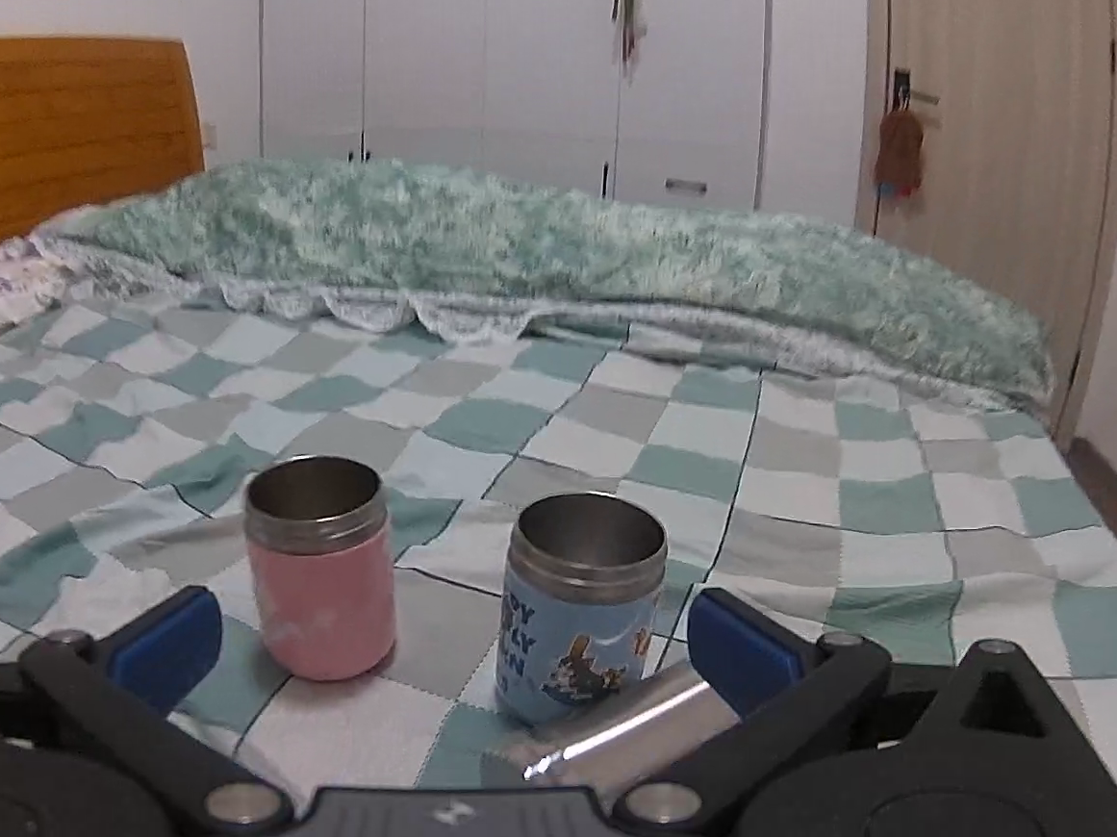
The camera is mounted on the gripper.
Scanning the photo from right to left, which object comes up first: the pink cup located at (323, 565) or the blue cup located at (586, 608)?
The blue cup

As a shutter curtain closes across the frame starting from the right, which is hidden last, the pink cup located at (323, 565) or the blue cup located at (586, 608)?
The pink cup

